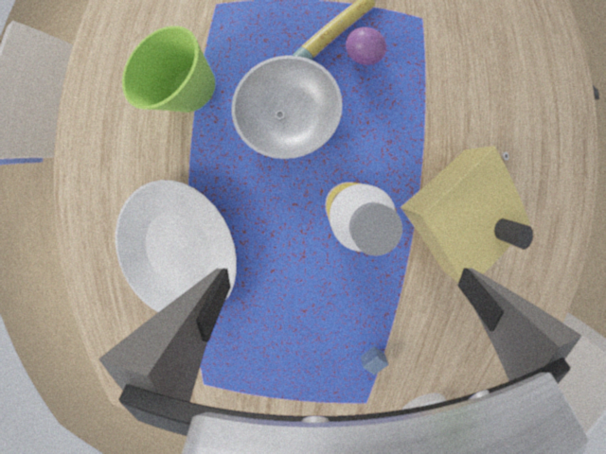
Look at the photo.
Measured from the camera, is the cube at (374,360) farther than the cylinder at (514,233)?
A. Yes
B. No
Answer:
A. Yes
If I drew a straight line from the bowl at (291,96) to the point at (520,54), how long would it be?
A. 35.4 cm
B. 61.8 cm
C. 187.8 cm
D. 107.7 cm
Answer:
A. 35.4 cm
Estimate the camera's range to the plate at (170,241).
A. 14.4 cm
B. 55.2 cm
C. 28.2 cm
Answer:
C. 28.2 cm
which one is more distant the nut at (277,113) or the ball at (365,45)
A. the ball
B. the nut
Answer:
B. the nut
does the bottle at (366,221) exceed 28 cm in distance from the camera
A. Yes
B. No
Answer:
B. No
